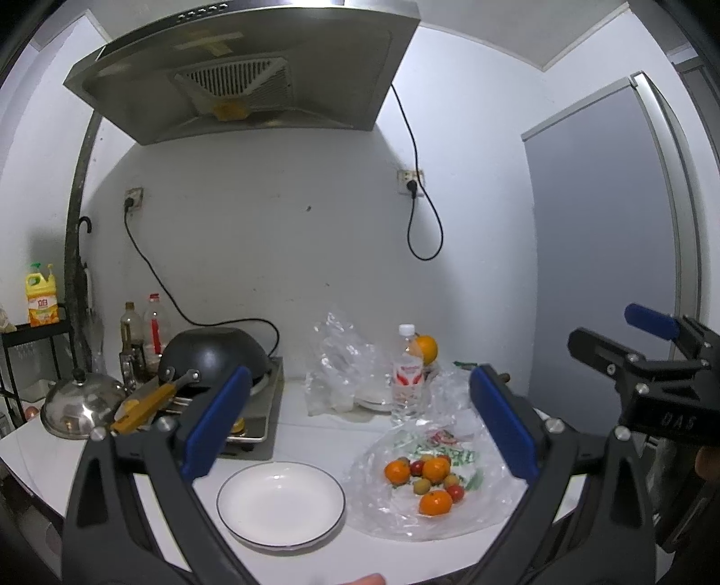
| depth of the spot at <367, 97> | 25 inches |
| the spot at <556, 326> compared to the spot at <470, 208>, nearer | the spot at <556, 326> |
| depth to the spot at <238, 148> | 31 inches |
